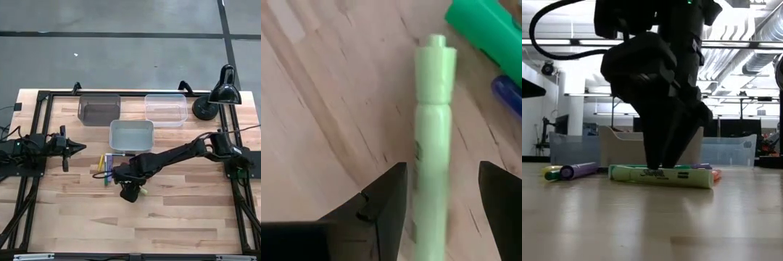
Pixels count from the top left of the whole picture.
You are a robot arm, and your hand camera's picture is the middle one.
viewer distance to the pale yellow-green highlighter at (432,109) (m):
0.096
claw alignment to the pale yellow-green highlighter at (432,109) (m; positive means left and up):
(+0.007, +0.031)
